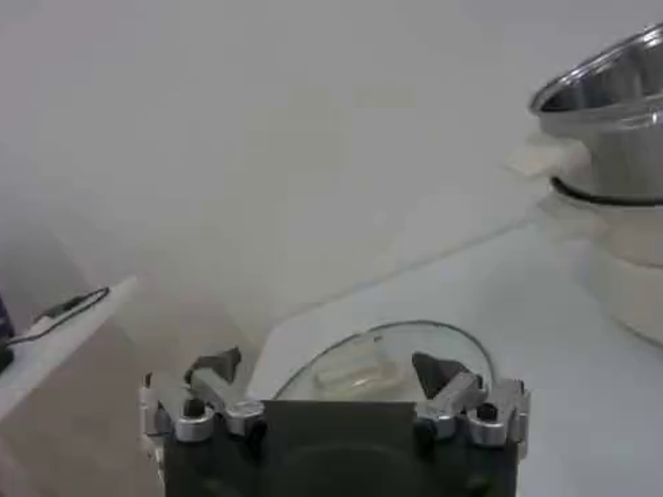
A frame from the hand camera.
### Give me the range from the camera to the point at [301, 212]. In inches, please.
29 in.

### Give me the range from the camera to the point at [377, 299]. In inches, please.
29 in.

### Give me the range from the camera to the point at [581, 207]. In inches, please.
14 in.

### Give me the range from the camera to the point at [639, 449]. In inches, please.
13 in.

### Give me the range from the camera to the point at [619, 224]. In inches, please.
14 in.

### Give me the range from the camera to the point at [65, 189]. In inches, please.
30 in.

